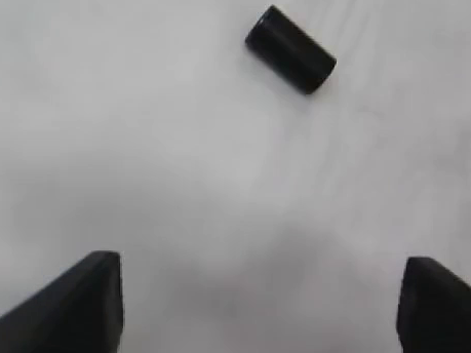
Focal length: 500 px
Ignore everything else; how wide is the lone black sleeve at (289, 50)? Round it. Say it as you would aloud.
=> two centimetres
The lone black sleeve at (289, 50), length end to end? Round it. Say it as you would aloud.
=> three centimetres
